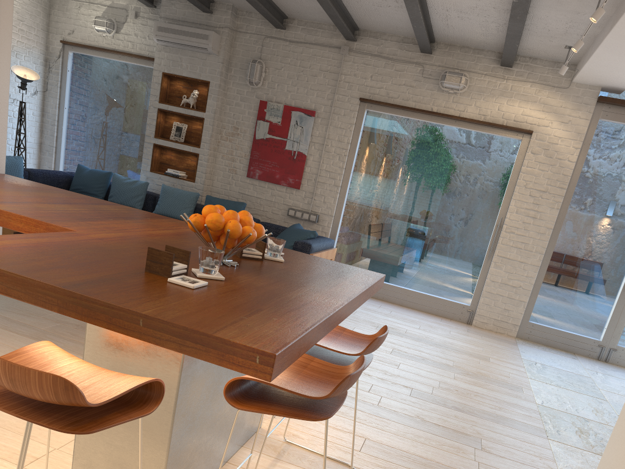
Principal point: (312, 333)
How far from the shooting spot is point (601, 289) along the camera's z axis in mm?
6176

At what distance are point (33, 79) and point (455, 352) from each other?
6.23m

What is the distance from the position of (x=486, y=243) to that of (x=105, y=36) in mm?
5703

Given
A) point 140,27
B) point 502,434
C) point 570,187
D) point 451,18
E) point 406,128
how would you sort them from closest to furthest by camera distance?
1. point 502,434
2. point 451,18
3. point 570,187
4. point 406,128
5. point 140,27

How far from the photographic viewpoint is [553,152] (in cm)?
592

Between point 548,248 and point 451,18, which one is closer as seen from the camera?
point 451,18

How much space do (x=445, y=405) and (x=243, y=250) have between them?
6.85 feet

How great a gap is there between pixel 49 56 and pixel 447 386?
715cm

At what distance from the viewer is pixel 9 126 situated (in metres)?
7.18

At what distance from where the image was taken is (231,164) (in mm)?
7008

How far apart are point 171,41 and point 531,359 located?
566 cm

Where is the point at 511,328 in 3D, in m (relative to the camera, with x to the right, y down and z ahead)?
(2.42, -0.07, 6.46)

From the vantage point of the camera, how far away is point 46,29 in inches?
287

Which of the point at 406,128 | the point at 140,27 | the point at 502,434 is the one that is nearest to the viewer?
the point at 502,434

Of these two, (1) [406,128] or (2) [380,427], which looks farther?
(1) [406,128]

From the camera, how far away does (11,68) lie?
6.62 meters

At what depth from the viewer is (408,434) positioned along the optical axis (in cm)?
318

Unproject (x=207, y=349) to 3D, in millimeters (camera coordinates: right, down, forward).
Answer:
(-257, 39, 1301)

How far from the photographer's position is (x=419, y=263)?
6.70m

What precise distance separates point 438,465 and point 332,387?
1331mm

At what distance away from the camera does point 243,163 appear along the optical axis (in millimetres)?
6962

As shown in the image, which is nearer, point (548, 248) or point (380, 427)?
point (380, 427)

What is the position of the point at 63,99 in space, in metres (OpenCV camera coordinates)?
(-3.52, -3.32, 7.53)
